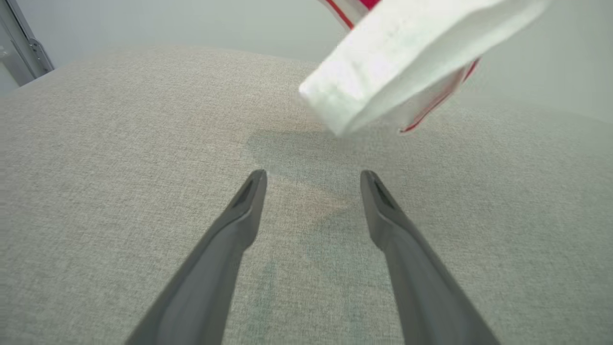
Query: Could you figure out which of the spot at (297, 313) and the spot at (541, 126) is farther away?
A: the spot at (297, 313) B: the spot at (541, 126)
Result: B
Query: Estimate how far from the lens the spot at (134, 83) is.
A: 38.3 centimeters B: 26.7 centimeters
Result: B
Query: Can you tell me which is farther away, the spot at (201, 69) or the spot at (347, 245)?
A: the spot at (201, 69) B: the spot at (347, 245)
Result: A
Query: So how far away from us is the spot at (158, 170) in this picture?
A: 12.0 centimeters B: 18.1 centimeters
Result: B
